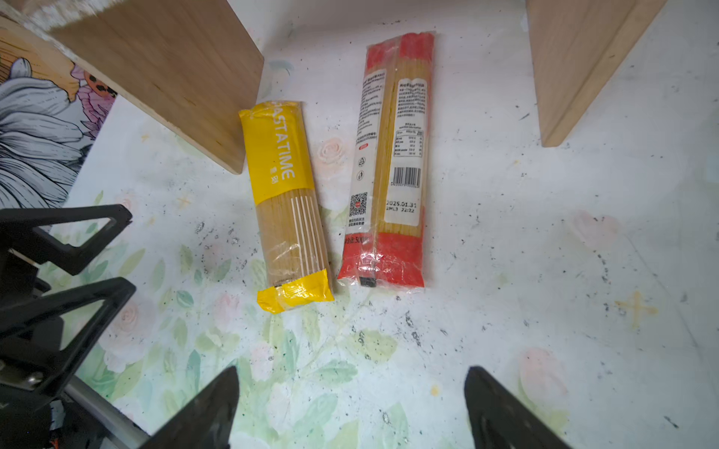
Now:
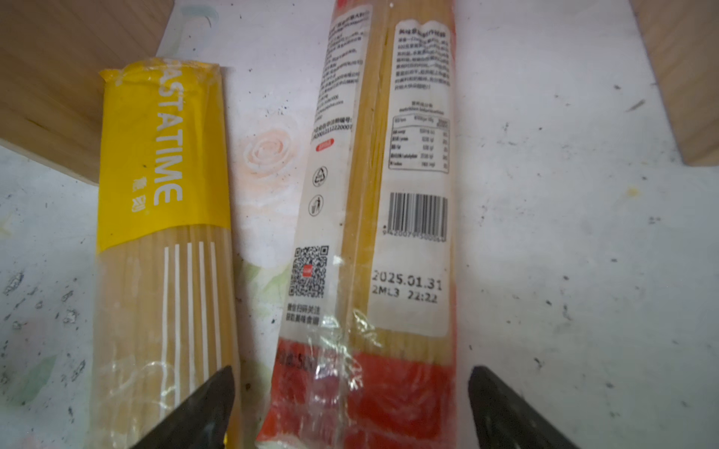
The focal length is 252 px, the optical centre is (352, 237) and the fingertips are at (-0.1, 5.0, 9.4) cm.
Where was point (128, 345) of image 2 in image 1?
[282, 238]
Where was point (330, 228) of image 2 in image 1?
[367, 184]
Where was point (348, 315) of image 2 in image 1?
[376, 219]
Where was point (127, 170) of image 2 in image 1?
[265, 164]
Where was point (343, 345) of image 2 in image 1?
[374, 230]
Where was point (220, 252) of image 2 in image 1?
[314, 201]
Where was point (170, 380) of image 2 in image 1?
[302, 250]
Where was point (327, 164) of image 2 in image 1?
[365, 156]
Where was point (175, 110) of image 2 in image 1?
[283, 131]
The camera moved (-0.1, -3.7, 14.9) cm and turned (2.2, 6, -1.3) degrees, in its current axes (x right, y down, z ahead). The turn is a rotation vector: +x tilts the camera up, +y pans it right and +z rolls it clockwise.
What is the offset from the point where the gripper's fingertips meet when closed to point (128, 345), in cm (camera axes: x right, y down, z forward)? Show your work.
Same point in image 1: (282, 238)
Lens distortion: small
Without the rotation = (282, 238) rotated by (-2.2, -6, 1.3) degrees = (252, 246)
Disparity in x = 252 - 128 = 124 px
Pixels from centre = 252 - 352 = -100 px
Depth = (focal length * move right - pixels from centre * move ahead) / disparity = (252 * (-0.1) - (-100) * 14.9) / 124 = (-25.2 - (-1490)) / 124 = 1464.8 / 124 = 11.8 cm
Right of the camera ≈ -10.6 cm
Down from the camera ≈ 4.7 cm
From the fingertips = (right, down, depth) - fingertips = (-10.6, 4.7, 11.8) - (-0.1, 5.0, 9.4) = (-10.5, -0.3, 2.4) cm
Is that point where the fingertips would close? no
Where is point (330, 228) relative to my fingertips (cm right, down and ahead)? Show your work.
Same point in image 1: (367, 184)
Lens distortion: small, but non-square pixels can throw off triangulation
Depth by eye ≈ 12.0 cm
Right of the camera = (x - centre x) * depth / focal length = (330 - 352) * 12.0 / 252 = -1.0 cm
Down from the camera = (y - centre y) * depth / focal length = (228 - 237) * 12.0 / 252 = -0.4 cm
From the fingertips = (right, down, depth) - fingertips = (-1.0, -0.4, 12.0) - (-0.1, 5.0, 9.4) = (-0.9, -5.4, 2.6) cm
Is that point where the fingertips would close? no
